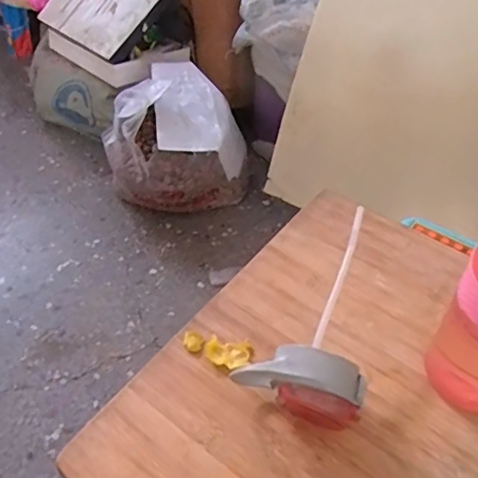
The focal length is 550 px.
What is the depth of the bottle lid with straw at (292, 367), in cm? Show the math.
Edge pixels: (363, 208), (231, 381)
Real size ≈ 19.8 cm
Size in the image = √((363 − 231)² + (381 − 208)²) = 218 px
Distance from the camera = focal length × real size ÷ size in the image = 550 × 19.8 ÷ 218 = 50.0 cm
